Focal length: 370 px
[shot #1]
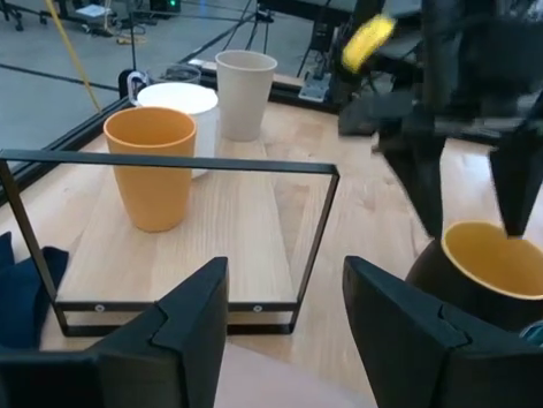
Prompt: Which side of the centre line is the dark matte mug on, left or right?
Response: right

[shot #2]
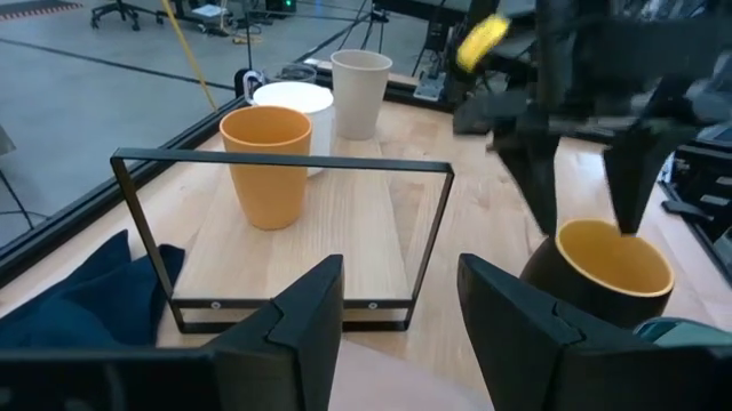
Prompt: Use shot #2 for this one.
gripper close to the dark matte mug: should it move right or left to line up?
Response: right

